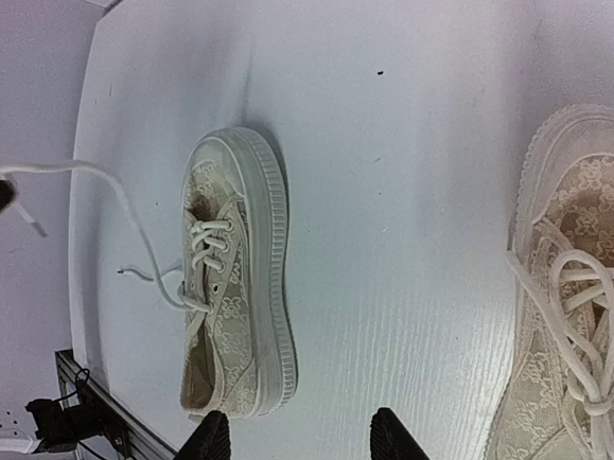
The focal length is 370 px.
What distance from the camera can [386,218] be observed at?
25.2cm

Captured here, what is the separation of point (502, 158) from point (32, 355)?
32.53 inches

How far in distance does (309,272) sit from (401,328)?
3.37 inches

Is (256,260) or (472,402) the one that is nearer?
(472,402)

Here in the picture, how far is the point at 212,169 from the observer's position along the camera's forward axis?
28.4 cm

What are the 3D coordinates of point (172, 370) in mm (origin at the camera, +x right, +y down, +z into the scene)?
(-165, 171, 404)

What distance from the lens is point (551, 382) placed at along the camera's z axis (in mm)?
138

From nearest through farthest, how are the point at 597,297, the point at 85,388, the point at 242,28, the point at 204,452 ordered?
the point at 204,452 → the point at 597,297 → the point at 242,28 → the point at 85,388

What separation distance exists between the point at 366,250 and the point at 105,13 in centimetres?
75.6

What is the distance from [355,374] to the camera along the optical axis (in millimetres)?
264

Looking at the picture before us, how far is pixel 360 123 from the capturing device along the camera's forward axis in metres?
0.263

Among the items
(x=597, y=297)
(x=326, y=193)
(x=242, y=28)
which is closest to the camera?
(x=597, y=297)

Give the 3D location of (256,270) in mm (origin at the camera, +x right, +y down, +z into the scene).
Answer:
(-38, 31, 271)

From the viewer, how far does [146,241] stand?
429 mm

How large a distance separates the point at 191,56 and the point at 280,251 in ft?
0.869

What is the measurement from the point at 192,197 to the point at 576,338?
290 mm

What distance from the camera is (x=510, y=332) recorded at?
201mm

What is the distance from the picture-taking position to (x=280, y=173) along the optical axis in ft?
0.972

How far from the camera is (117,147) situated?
48.5 centimetres

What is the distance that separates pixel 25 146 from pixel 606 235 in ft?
2.620

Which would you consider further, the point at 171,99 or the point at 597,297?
the point at 171,99

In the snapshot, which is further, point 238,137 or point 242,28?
point 242,28

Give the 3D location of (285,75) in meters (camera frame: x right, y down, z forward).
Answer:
(-0.018, -0.136, 0.303)
